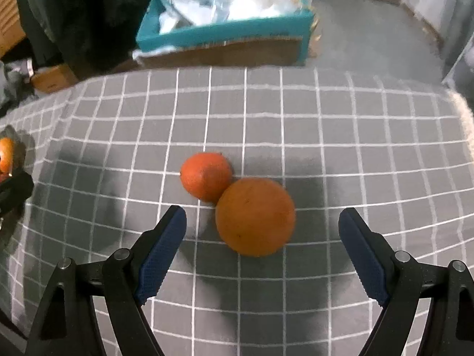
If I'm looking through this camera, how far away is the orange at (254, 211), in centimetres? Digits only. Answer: 14.9
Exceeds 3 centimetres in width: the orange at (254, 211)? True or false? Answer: true
